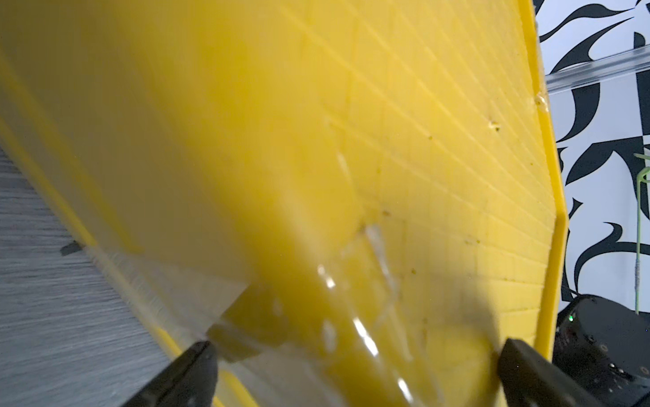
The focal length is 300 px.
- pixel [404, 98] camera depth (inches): 2
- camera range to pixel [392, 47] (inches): 2
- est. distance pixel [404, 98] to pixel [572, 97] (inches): 33
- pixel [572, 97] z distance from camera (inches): 25
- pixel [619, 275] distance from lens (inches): 22
